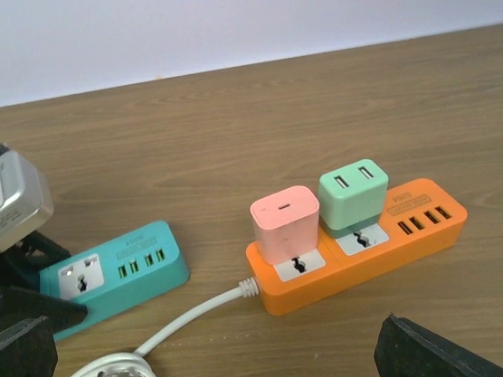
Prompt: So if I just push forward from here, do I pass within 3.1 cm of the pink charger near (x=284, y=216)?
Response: No

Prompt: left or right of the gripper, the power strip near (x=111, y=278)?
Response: Relative to the gripper, the power strip near (x=111, y=278) is on the left.

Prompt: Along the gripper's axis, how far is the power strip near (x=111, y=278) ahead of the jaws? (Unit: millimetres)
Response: The forward offset of the power strip near (x=111, y=278) from the gripper's fingertips along the gripper's axis is 149 mm.

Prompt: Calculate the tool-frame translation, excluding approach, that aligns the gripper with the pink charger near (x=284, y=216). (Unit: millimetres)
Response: To center the pink charger near (x=284, y=216) on the tool axis, the gripper moves 44 mm right and 26 mm down.

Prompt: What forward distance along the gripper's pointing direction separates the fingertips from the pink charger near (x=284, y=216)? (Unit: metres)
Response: The gripper's remaining advance to be level with the pink charger near (x=284, y=216) is 0.131 m.

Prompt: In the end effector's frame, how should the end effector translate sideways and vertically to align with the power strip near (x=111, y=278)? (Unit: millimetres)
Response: Aligning the claw with the power strip near (x=111, y=278) in the gripper frame takes 79 mm left and 87 mm down.

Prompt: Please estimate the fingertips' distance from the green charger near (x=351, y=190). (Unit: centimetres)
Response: From the fingertips, the distance to the green charger near (x=351, y=190) comes to 16.3 cm.

